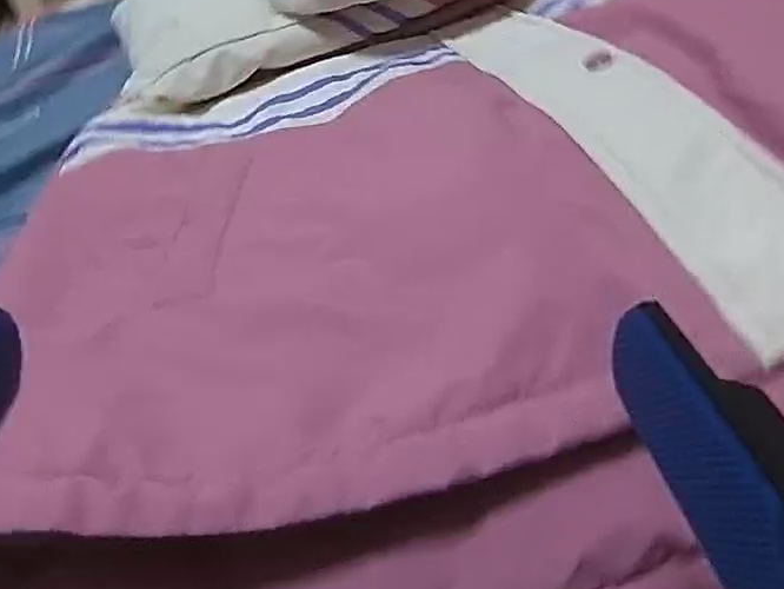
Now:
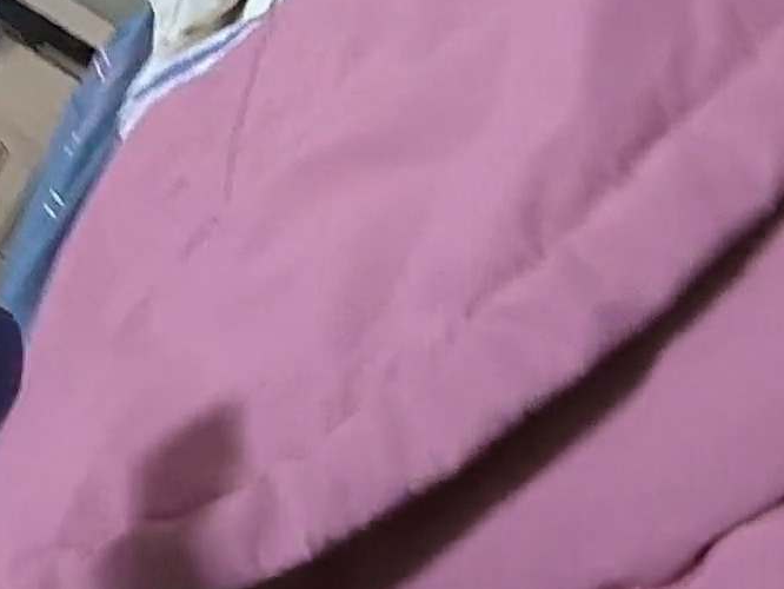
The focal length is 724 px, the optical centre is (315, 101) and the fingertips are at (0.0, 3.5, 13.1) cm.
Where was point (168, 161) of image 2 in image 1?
[139, 215]
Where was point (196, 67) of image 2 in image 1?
[161, 135]
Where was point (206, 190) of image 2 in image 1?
[185, 266]
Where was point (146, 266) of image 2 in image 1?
[111, 296]
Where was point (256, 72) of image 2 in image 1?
[240, 190]
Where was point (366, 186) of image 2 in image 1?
[333, 340]
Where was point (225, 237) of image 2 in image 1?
[204, 316]
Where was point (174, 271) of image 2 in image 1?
[146, 314]
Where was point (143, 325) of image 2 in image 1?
[111, 341]
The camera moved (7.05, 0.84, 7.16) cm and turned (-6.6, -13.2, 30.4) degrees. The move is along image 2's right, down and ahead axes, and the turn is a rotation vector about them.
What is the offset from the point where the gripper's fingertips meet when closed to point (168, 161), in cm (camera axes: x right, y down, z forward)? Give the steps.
Match in image 1: (139, 215)
Lens distortion: small
Without the rotation = (139, 215) rotated by (6.6, 13.2, -30.4) degrees = (360, 161)
Disparity in x = 360 - 168 = 192 px
Pixels from centre = 360 - 315 = 45 px
Depth = (focal length * move right - pixels from centre * move ahead) / disparity = (724 * 7.05 - 45 * 7.16) / 192 = (5104.2 - 322.2) / 192 = 4782 / 192 = 24.9 cm
Right of the camera = (x - centre x) * depth / focal length = (168 - 315) * 24.9 / 724 = -5.1 cm
Down from the camera = (y - centre y) * depth / focal length = (161 - 101) * 24.9 / 724 = 2.1 cm
From the fingertips = (right, down, depth) - fingertips = (-5.1, 2.1, 24.9) - (0.0, 3.5, 13.1) = (-5.1, -1.4, 11.8) cm
Would closing now pinch that exact spot? no
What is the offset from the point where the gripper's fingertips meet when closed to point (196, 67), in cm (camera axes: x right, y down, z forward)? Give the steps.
Match in image 1: (161, 135)
Lens distortion: small
Without the rotation = (161, 135) rotated by (6.6, 13.2, -30.4) degrees = (339, 84)
Disparity in x = 339 - 196 = 143 px
Pixels from centre = 339 - 315 = 24 px
Depth = (focal length * move right - pixels from centre * move ahead) / disparity = (724 * 7.05 - 24 * 7.16) / 143 = (5104.2 - 171.84) / 143 = 4932.36 / 143 = 34.5 cm
Right of the camera = (x - centre x) * depth / focal length = (196 - 315) * 34.5 / 724 = -5.7 cm
Down from the camera = (y - centre y) * depth / focal length = (67 - 101) * 34.5 / 724 = -1.6 cm
From the fingertips = (right, down, depth) - fingertips = (-5.7, -1.6, 34.5) - (0.0, 3.5, 13.1) = (-5.7, -5.1, 21.4) cm
Would closing now pinch that exact spot? no
